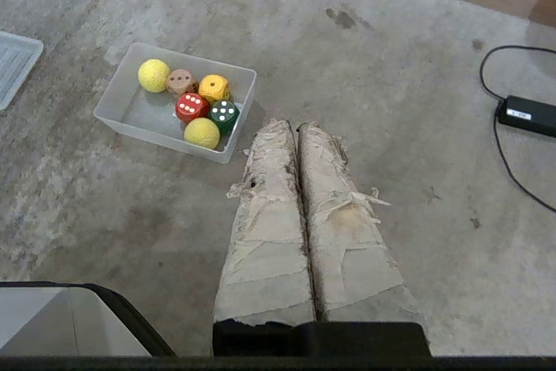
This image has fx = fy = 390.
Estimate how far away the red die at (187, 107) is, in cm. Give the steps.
Physical size ≈ 6.4 cm
Endpoints: (175, 112), (206, 100)
Size in pixels = √((206 − 175)² + (112 − 100)²) = 33 px
Distance from the camera = focal length × physical size / size in pixels = 390 × 6.4 / 33 = 75.6 cm
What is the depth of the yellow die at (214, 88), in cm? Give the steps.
Physical size ≈ 5.9 cm
Endpoints: (198, 91), (228, 86)
Size in pixels = √((228 − 198)² + (91 − 86)²) = 30 px
Distance from the camera = focal length × physical size / size in pixels = 390 × 5.9 / 30 = 76.7 cm
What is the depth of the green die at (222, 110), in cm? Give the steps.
Physical size ≈ 5.6 cm
Endpoints: (216, 101), (233, 126)
Size in pixels = √((233 − 216)² + (126 − 101)²) = 30 px
Distance from the camera = focal length × physical size / size in pixels = 390 × 5.6 / 30 = 72.8 cm
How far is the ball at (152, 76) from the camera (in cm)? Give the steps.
Physical size ≈ 6.5 cm
Endpoints: (149, 90), (157, 58)
Size in pixels = √((157 − 149)² + (90 − 58)²) = 33 px
Distance from the camera = focal length × physical size / size in pixels = 390 × 6.5 / 33 = 76.8 cm
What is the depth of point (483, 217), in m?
0.678
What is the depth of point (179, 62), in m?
0.771
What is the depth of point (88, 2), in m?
0.929
